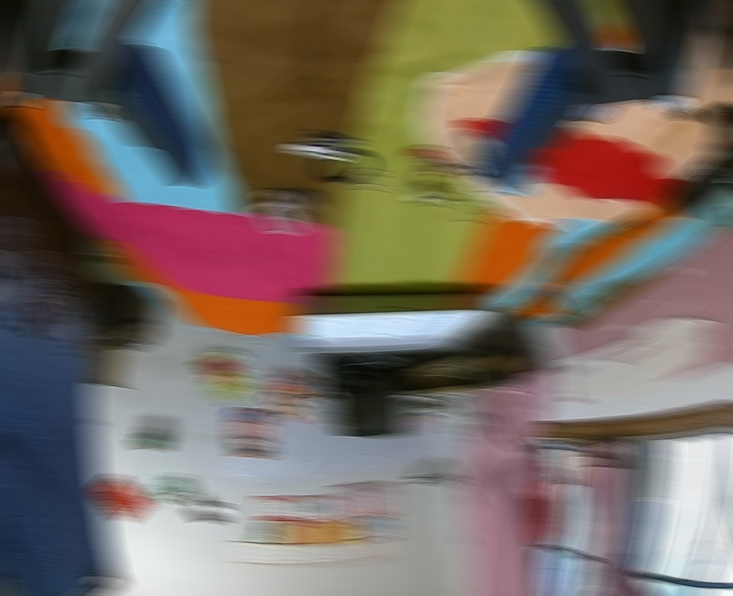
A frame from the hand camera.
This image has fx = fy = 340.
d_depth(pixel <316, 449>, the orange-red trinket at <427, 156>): 6.0 feet
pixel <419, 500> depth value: 7.3 feet
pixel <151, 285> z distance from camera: 2.0 feet
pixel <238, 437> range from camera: 6.8 feet
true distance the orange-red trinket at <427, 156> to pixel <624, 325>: 3.5 feet
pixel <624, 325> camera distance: 3.1 feet
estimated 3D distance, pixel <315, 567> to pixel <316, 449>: 3.3 feet
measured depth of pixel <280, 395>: 7.3 feet
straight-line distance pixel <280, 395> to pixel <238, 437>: 1.4 feet
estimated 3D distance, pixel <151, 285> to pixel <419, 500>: 7.9 feet
